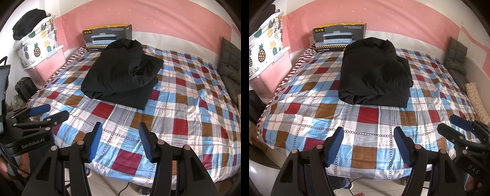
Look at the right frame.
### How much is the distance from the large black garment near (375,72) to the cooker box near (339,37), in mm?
536 mm

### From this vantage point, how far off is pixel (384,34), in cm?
70.3 cm

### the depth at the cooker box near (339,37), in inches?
21.8 in

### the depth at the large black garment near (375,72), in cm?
30.4 cm

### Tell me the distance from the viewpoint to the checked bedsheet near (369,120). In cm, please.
30.7 cm

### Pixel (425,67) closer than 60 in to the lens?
yes

